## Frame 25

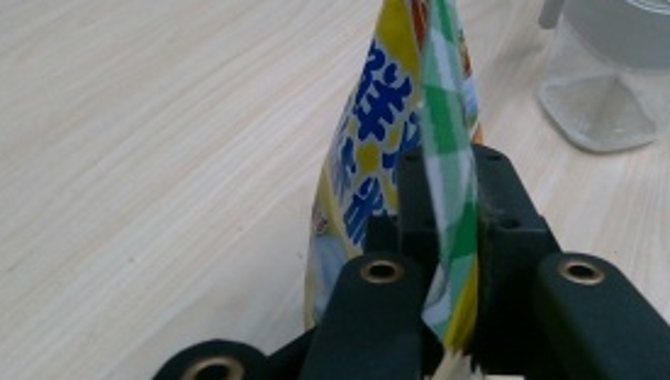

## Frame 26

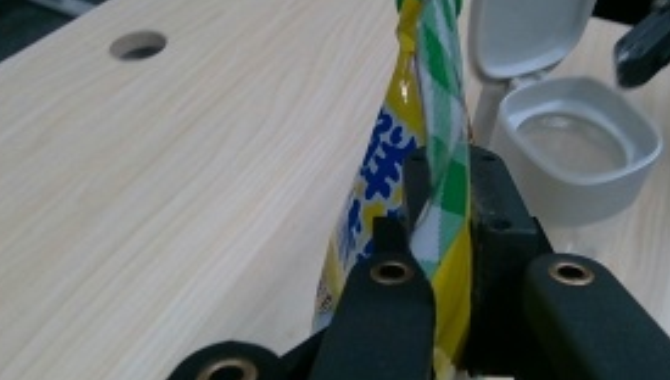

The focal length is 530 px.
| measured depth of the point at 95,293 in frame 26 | 33 centimeters. |
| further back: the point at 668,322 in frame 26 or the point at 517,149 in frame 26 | The point at 668,322 in frame 26. |
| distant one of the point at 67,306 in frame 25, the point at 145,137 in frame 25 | The point at 145,137 in frame 25. |
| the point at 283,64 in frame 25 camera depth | 37 centimeters. |
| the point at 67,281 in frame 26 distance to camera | 34 centimeters. |
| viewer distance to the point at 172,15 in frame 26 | 53 centimeters. |
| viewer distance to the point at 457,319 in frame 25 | 8 centimeters. |
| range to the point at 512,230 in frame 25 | 8 centimeters. |
